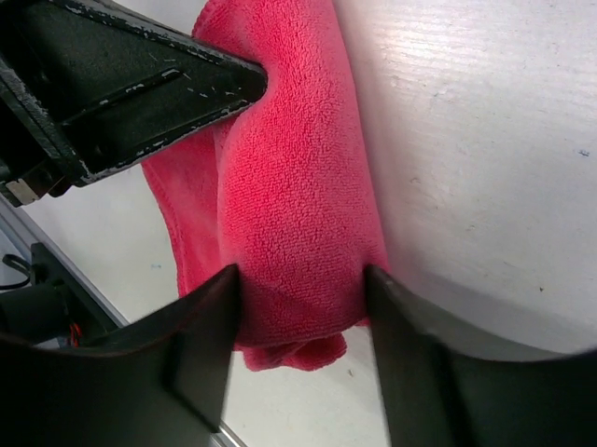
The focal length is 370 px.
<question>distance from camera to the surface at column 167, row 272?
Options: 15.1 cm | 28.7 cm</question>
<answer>28.7 cm</answer>
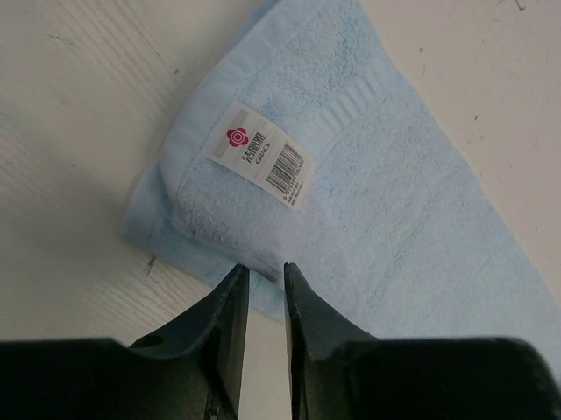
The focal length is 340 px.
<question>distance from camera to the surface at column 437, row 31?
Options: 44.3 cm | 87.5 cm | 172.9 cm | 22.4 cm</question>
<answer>22.4 cm</answer>
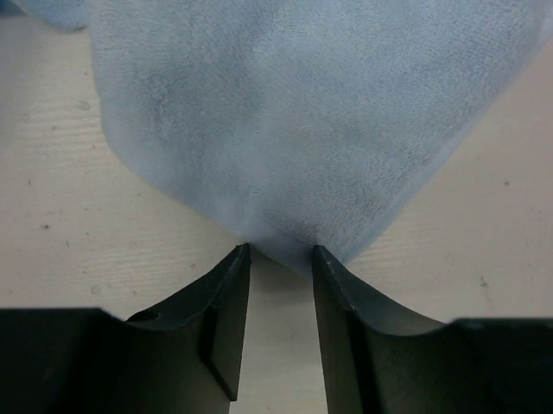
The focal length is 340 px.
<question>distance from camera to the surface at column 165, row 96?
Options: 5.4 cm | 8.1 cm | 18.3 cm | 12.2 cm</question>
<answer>12.2 cm</answer>
